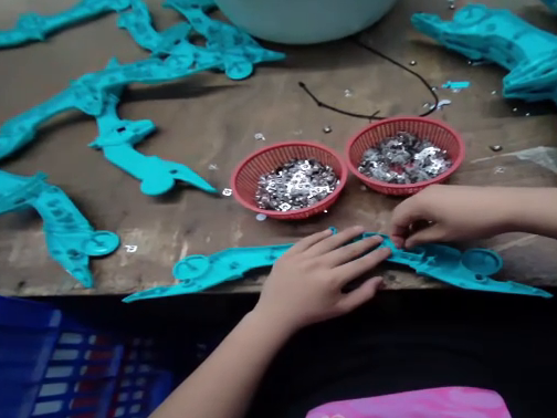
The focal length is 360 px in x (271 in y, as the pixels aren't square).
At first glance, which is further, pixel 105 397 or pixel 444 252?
pixel 105 397

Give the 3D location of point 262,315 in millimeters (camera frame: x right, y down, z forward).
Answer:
(-16, 136, 339)

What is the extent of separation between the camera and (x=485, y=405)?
22.9 cm

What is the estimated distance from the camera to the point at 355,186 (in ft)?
1.497

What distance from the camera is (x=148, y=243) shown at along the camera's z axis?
49.3 centimetres

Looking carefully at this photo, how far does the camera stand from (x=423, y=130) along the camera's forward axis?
1.502 ft

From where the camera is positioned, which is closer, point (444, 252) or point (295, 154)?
point (444, 252)

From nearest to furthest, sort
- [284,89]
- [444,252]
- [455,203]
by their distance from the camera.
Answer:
[455,203] < [444,252] < [284,89]

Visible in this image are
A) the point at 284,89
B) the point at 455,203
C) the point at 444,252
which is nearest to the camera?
the point at 455,203

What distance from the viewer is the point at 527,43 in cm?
45.0

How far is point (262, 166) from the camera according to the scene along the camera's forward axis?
0.498 metres

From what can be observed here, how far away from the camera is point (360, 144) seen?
1.578 feet

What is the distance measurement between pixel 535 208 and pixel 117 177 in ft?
1.749

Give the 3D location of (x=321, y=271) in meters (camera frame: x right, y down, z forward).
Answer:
(0.041, 0.079, 0.336)

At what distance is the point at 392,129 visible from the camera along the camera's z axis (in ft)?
1.557

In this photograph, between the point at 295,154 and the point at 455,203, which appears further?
the point at 295,154

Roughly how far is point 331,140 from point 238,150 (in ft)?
0.432

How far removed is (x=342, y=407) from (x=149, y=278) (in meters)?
0.298

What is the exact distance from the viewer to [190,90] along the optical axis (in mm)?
663

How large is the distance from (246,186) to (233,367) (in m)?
0.290

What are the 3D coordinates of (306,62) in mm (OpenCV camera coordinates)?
(53, -295, 637)

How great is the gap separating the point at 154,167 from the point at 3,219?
23.4 centimetres

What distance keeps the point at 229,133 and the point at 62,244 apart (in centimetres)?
29.0
